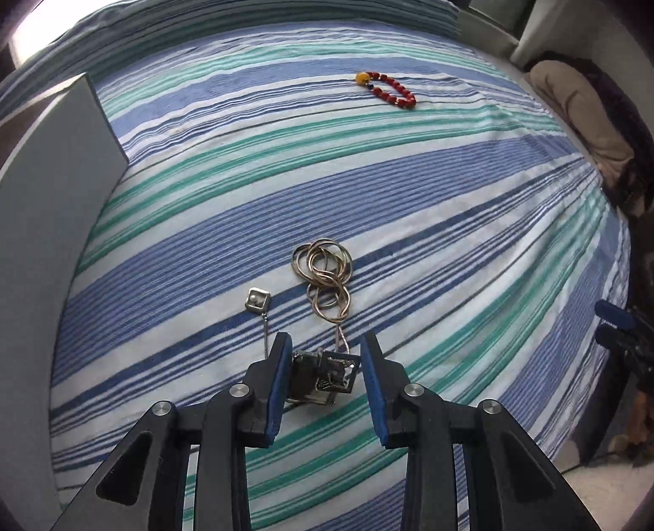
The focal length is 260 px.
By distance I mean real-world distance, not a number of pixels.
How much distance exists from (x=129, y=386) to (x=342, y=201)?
0.198 meters

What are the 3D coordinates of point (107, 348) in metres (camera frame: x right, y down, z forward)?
(-0.147, 0.054, 0.123)

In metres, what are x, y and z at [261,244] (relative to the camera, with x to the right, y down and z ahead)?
(-0.043, -0.014, 0.169)

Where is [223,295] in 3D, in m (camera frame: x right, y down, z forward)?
(-0.063, 0.018, 0.152)

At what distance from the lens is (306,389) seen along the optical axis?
0.121 meters

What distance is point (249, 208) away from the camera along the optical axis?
0.178 metres

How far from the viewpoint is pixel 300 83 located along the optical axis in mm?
251

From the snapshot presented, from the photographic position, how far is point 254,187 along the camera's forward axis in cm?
18.6

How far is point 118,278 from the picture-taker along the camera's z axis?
143mm

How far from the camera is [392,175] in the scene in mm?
210

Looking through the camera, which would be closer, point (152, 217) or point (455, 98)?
point (152, 217)

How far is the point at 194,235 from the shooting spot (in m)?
0.165

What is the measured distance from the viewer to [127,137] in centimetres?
19.3

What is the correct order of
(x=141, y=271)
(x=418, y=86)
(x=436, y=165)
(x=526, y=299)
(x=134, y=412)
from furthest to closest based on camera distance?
(x=418, y=86) → (x=436, y=165) → (x=526, y=299) → (x=141, y=271) → (x=134, y=412)

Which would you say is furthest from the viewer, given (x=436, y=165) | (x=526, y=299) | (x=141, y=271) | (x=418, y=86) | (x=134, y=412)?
(x=418, y=86)

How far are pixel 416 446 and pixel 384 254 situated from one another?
0.137 m

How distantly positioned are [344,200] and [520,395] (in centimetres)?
21.4

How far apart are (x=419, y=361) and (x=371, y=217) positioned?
0.351 feet

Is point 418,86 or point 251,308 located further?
point 418,86

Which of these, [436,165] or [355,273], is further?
[436,165]

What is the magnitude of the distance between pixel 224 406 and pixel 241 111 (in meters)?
0.254

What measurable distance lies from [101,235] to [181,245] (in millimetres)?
81

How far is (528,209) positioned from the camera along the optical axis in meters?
0.230
